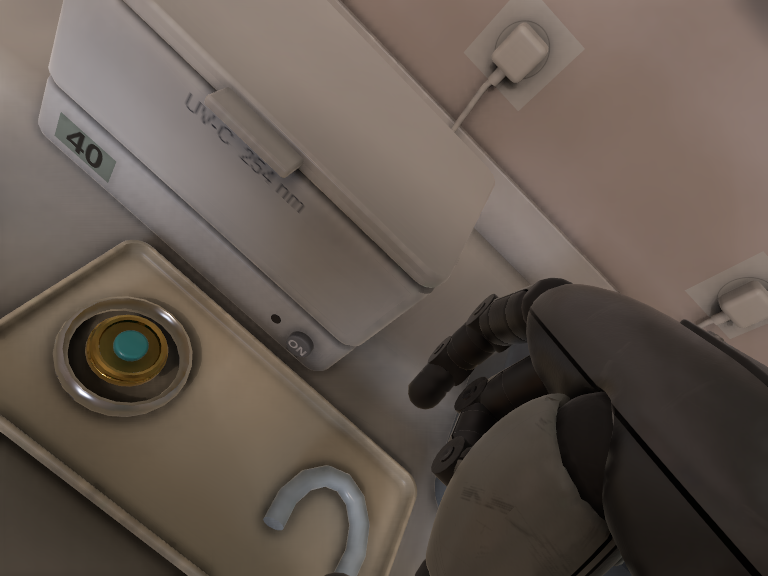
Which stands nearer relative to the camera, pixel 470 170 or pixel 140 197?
pixel 140 197

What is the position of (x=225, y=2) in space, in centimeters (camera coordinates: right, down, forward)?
(-8.4, -15.1, 26.7)

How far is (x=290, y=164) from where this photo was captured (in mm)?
239

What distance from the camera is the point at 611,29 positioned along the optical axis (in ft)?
1.43

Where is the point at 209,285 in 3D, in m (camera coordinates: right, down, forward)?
(-0.113, -0.002, 0.326)

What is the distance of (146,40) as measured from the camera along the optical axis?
24.3cm

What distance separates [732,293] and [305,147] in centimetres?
47.9

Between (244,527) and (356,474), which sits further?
(356,474)

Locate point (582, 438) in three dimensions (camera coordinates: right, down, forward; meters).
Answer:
(0.028, 0.021, 0.070)

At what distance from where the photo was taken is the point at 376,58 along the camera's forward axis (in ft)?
1.14

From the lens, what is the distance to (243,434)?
0.939 feet

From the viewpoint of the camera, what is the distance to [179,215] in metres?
0.30

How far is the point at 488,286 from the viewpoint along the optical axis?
53.6 centimetres

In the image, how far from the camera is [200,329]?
30.3 cm

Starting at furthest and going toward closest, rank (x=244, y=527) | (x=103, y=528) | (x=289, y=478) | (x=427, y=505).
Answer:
(x=427, y=505), (x=289, y=478), (x=244, y=527), (x=103, y=528)

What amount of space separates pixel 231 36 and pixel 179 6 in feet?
0.09

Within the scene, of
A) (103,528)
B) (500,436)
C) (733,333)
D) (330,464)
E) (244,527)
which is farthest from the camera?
(733,333)

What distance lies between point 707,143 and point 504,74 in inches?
7.62

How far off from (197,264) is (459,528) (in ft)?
0.91

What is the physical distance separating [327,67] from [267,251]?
0.12 metres

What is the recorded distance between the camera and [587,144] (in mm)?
494

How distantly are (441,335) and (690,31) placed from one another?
1.071 feet

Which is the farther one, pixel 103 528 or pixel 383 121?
pixel 383 121
